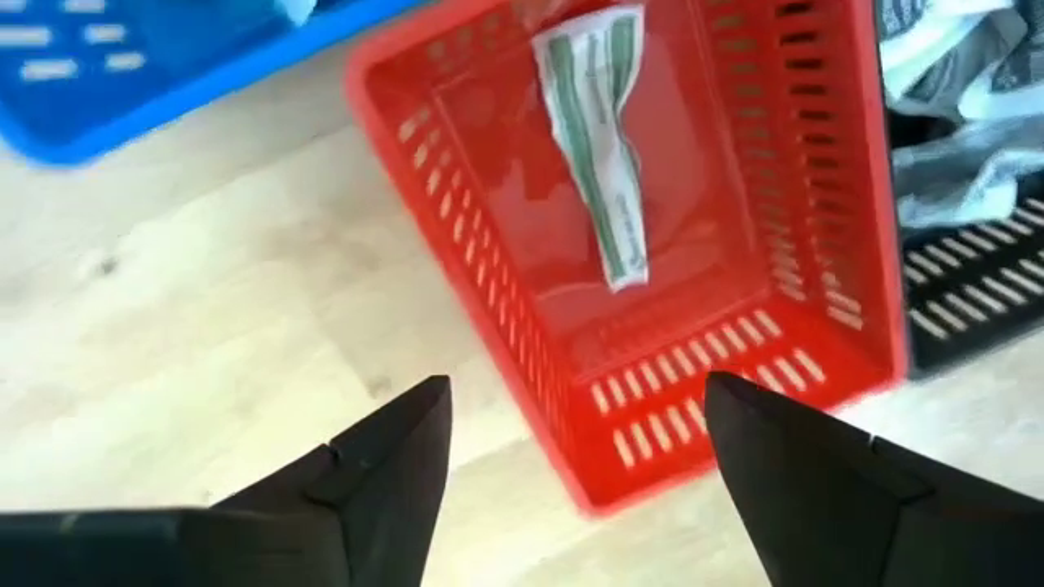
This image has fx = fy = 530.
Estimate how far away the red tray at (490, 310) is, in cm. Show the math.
True span ~ 11.1 cm
Opposite edges: (459, 291), (880, 93)
Span in pixels = sqrt((880 - 459)**2 + (291 - 93)**2) = 465 px
Distance = focal length * true span / span in pixels = 530 * 11.1 / 465 = 12.7 cm
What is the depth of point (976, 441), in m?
0.265
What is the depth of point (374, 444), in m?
0.074
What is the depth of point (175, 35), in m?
0.144
